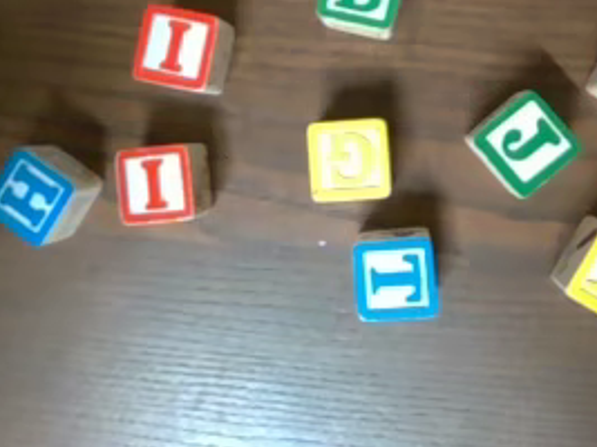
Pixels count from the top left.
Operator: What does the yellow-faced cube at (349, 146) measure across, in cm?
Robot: Roughly 3.1 centimetres.
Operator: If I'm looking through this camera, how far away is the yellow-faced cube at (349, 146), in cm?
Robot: Roughly 27.7 centimetres.
